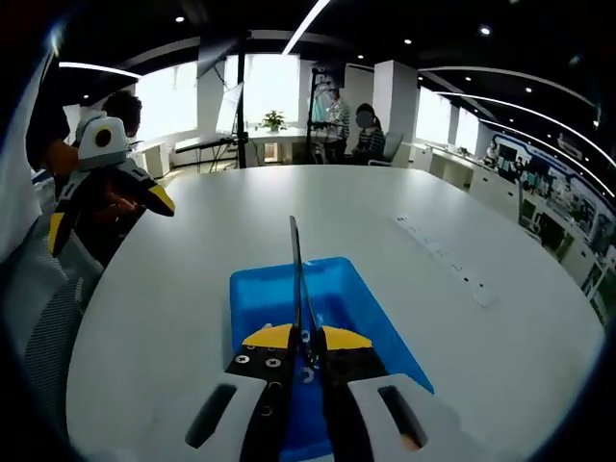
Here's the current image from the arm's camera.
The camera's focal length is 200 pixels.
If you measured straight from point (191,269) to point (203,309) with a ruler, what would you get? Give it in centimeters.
approx. 7.8 cm

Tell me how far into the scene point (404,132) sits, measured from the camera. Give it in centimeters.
approx. 357.0 cm

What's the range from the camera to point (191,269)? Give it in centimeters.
approx. 25.0 cm

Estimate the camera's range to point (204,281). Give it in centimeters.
approx. 23.4 cm

